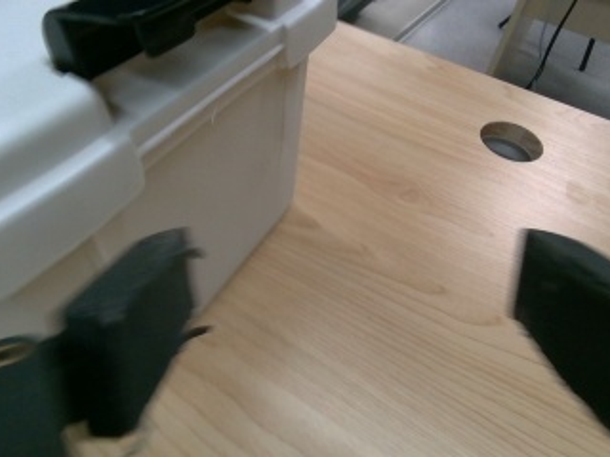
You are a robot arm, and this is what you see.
For point (338, 339) and point (332, 187), which is farther from the camera? Point (332, 187)
I'm trying to figure out how much farther back point (305, 301) is than point (8, 162). Any idea? 13.4 centimeters
So how far away from us is point (119, 82) in this picture? 12.5 centimeters
In terms of distance from the camera, does point (82, 105) exceed point (431, 27)? Answer yes or no. No
Measure point (119, 82) to point (8, 162), straight line. 4.7 centimeters
